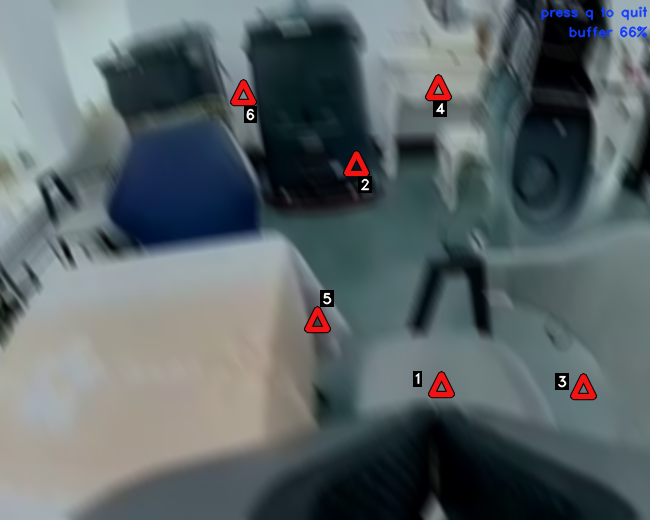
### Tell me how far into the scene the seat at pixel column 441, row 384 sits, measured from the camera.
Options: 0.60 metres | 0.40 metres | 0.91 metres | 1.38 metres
0.60 metres

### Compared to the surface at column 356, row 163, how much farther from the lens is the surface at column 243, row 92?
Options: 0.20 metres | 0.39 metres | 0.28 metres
0.39 metres

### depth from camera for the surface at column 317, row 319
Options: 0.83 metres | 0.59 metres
0.83 metres

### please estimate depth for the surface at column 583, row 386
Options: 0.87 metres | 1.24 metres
0.87 metres

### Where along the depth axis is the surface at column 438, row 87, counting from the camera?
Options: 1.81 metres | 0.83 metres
1.81 metres

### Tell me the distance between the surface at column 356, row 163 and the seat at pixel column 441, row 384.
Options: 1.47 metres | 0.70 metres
1.47 metres

